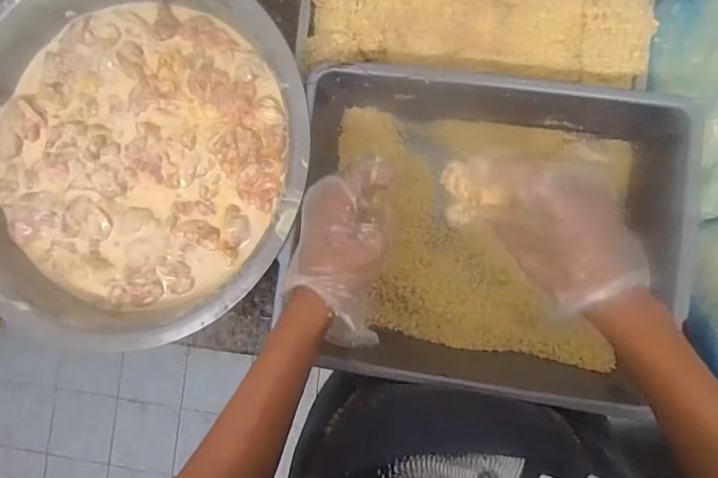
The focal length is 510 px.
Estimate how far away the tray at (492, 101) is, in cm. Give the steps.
Edges: (307, 174), (697, 174)
True span ≈ 42.1 cm
Apparent span = 697 - 307 = 390 px
Depth = focal length * true span / apparent span = 510 * 42.1 / 390 = 55.1 cm
